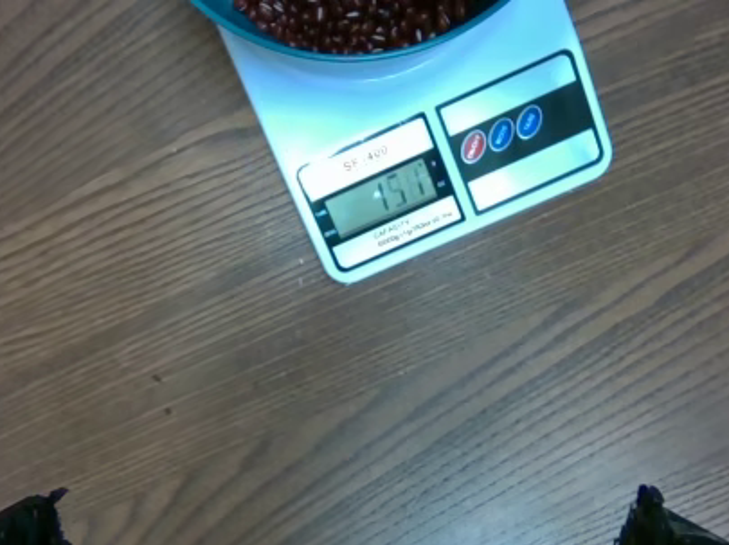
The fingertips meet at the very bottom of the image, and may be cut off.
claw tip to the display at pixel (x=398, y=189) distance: 0.22 m
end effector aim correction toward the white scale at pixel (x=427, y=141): right 0.04 m / up 0.03 m
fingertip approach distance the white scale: 0.22 m
